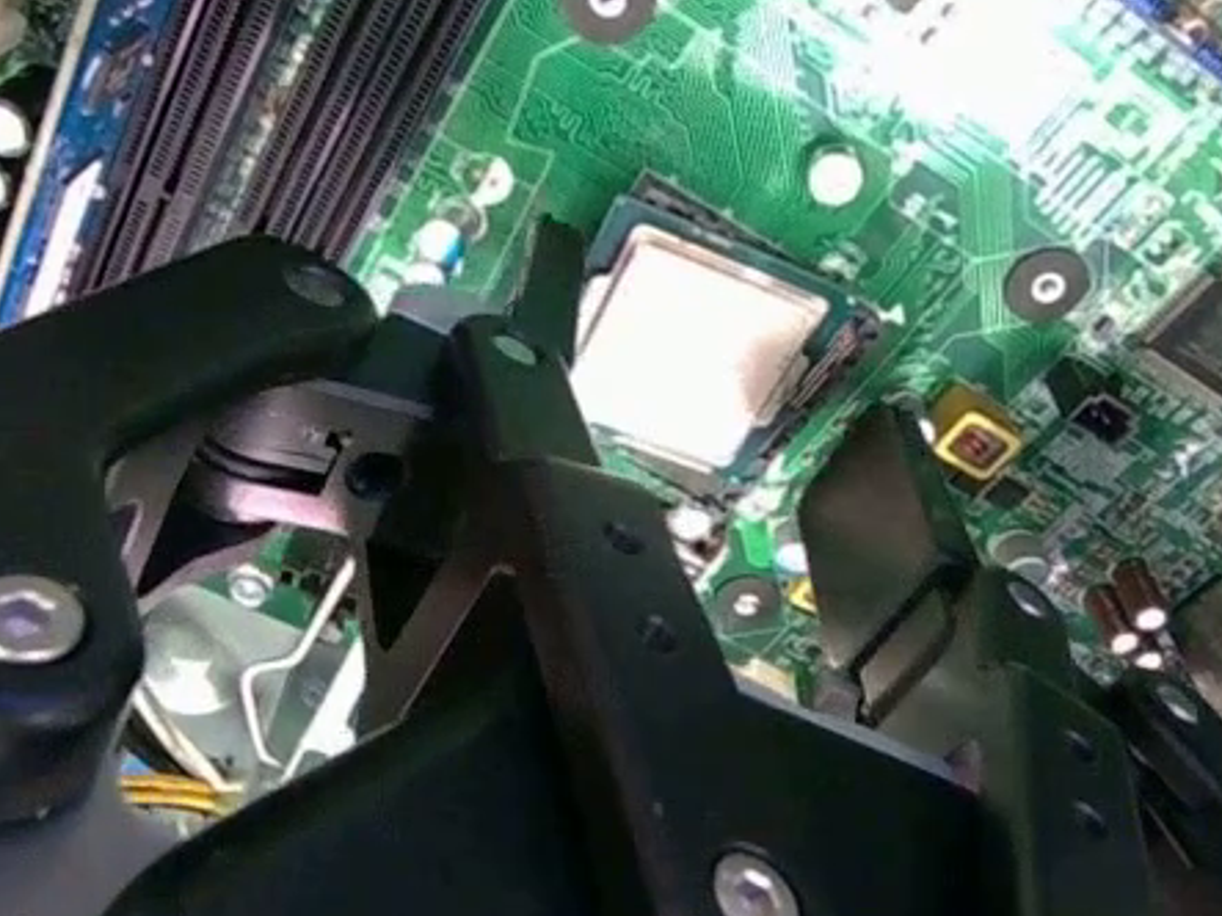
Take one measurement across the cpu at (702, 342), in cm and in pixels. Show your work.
True size ≈ 3.8 cm
Opposite edges: (636, 454), (761, 246)
Size in the image = √((761 - 636)² + (454 - 246)²) = 243 px
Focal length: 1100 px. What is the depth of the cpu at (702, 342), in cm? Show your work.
Depth = focal length × true size / size in the image = 1100 × 3.8 / 243 = 17.2 cm
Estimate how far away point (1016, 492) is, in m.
0.18
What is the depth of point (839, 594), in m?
0.14
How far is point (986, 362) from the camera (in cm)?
16.6
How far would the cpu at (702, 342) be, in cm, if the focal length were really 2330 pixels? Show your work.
Depth = focal length × true size / size in the image = 2330 × 3.8 / 243 = 36.4 cm
